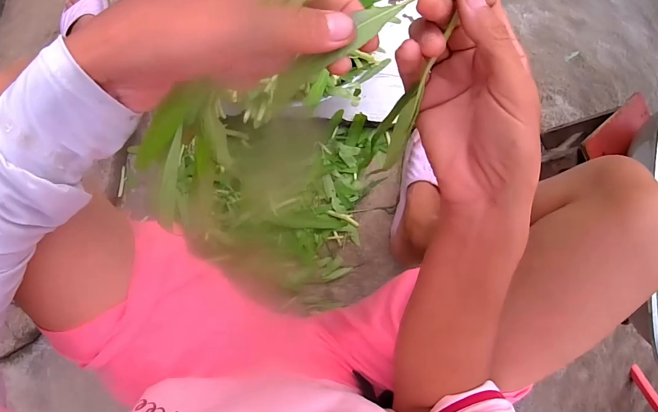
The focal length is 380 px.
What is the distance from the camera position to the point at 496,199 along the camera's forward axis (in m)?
0.187

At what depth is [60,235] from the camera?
23.3 centimetres

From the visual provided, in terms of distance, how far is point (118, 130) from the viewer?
16.1 centimetres

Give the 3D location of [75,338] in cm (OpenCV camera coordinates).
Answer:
(-20.2, 10.7, 24.4)

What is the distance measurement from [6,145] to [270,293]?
537 mm

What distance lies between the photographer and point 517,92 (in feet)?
0.519

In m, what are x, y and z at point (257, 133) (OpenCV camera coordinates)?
(-0.116, -0.121, 0.618)

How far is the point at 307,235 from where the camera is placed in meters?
0.638

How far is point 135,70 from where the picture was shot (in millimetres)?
128

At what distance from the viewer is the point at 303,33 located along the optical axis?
0.150m

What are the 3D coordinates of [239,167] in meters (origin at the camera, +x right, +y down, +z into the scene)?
(-0.145, -0.065, 0.613)

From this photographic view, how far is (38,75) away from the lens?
11.2 cm

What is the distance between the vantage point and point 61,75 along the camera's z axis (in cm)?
11.5
